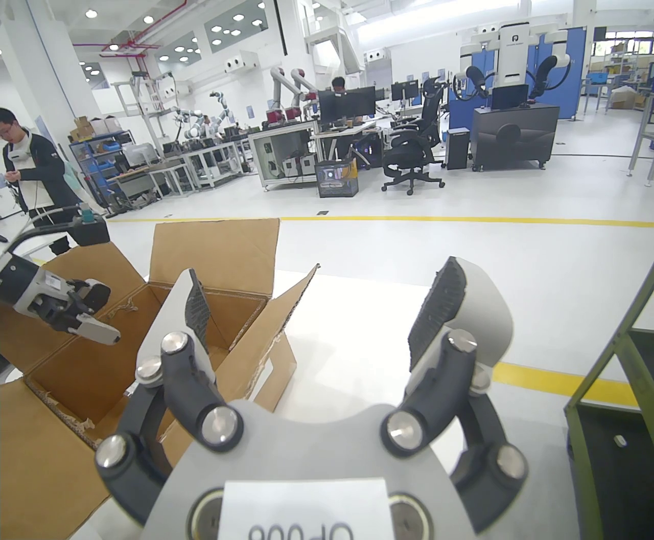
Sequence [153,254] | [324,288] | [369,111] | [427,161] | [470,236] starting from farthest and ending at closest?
[369,111] > [427,161] > [470,236] > [324,288] > [153,254]

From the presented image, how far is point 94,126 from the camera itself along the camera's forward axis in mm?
4670

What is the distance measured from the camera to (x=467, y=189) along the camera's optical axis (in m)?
2.583

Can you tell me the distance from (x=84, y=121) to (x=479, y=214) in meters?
6.840

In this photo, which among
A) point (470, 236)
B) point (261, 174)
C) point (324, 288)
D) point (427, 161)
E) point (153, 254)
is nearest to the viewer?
point (153, 254)

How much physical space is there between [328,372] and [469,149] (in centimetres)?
404.3

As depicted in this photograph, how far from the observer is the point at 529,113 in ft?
8.475

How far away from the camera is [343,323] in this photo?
0.509 meters

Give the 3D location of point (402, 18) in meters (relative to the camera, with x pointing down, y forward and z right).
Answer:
(-5.155, 4.740, 1.902)

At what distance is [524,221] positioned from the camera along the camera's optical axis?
72.27 inches

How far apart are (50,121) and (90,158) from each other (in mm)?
880

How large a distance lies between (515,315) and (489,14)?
21.022ft

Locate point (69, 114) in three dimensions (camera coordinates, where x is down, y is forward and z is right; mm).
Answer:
(-2917, 4472, -4777)

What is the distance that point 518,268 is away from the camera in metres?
1.416

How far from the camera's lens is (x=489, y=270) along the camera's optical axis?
146.1cm

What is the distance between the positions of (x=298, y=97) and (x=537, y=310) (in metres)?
3.997

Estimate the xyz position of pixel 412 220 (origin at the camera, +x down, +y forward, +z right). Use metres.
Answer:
(-0.380, 2.202, 0.894)

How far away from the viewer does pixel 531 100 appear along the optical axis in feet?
9.058

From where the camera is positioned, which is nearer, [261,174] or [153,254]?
[153,254]

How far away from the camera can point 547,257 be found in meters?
1.446

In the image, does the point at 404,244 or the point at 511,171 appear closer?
the point at 404,244

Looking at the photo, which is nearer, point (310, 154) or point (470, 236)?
point (470, 236)

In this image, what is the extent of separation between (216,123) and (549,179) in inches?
223.70
